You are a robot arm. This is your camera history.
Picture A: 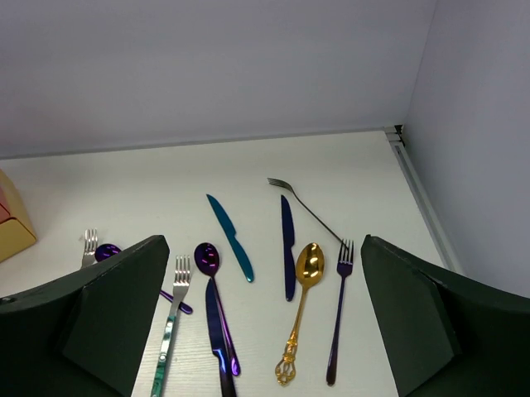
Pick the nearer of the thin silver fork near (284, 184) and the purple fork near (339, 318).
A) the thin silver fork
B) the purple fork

B

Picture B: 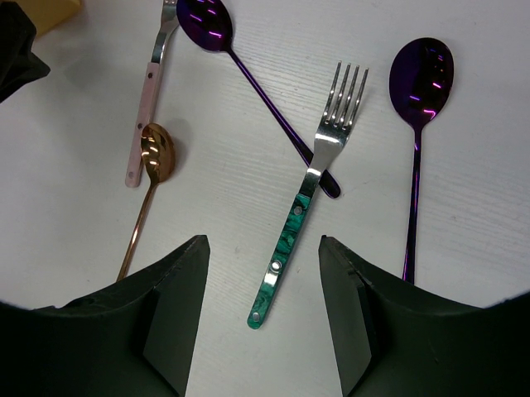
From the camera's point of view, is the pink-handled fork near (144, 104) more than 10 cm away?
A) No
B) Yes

B

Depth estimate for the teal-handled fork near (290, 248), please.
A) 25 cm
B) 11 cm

A

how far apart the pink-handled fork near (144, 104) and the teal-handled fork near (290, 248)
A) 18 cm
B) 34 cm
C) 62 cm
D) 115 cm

A

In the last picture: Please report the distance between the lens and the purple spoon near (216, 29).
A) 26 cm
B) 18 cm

A

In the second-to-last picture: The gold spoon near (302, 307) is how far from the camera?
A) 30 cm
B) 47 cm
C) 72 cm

B

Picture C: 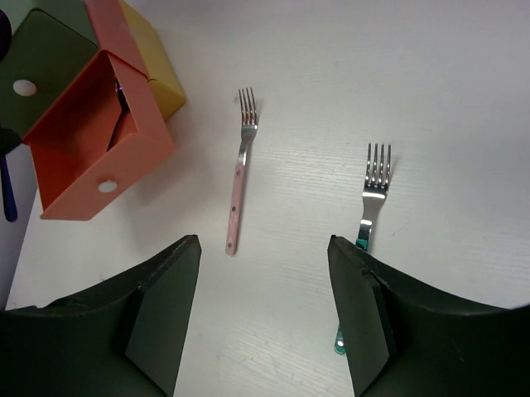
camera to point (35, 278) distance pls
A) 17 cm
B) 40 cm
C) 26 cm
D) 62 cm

D

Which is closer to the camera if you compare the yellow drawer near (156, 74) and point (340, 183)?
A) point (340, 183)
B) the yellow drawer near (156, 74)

A

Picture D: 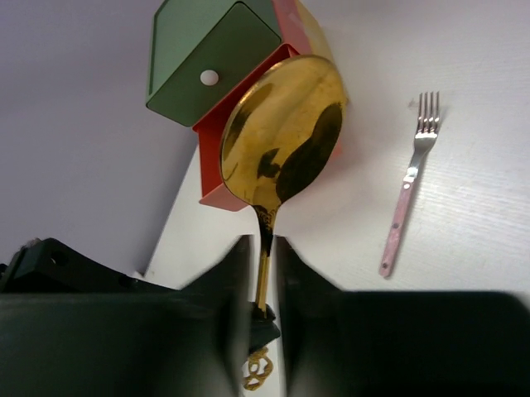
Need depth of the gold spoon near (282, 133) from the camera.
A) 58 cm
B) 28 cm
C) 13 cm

C

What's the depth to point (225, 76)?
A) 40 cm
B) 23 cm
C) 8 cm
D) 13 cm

A

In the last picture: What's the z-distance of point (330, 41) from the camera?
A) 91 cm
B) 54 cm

B

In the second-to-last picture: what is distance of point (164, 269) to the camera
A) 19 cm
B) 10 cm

B

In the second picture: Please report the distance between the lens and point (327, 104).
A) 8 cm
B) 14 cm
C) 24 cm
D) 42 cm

C

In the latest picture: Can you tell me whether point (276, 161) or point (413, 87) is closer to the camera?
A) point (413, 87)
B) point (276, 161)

B

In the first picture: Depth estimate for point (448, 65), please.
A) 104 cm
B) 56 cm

B

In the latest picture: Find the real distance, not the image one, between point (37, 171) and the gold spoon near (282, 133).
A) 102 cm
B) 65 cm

B

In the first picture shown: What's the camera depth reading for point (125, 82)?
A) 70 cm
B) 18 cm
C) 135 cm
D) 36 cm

A

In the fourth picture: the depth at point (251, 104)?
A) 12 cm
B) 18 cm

A

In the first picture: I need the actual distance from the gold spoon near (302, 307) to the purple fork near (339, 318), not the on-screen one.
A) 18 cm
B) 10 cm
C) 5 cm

C

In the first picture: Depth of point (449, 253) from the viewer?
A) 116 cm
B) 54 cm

B

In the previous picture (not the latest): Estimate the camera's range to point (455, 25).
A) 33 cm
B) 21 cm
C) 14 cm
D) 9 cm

A

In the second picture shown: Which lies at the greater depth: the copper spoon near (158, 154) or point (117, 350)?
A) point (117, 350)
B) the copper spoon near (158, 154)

B

